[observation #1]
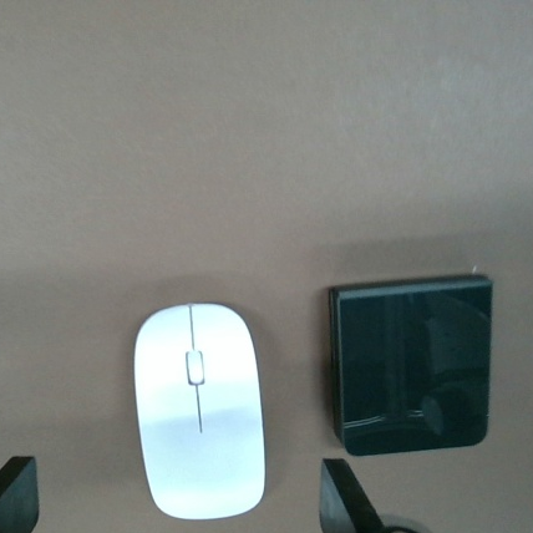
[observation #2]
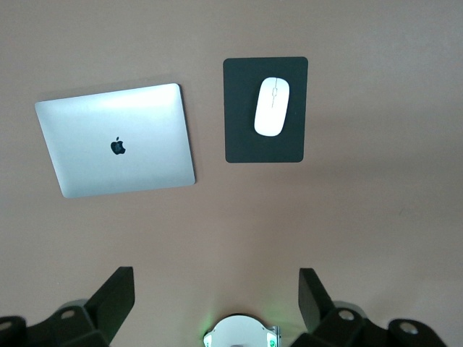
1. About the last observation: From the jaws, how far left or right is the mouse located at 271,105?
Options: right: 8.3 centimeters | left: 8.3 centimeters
right: 8.3 centimeters
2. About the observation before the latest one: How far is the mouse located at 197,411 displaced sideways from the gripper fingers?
Right: 0.5 centimeters.
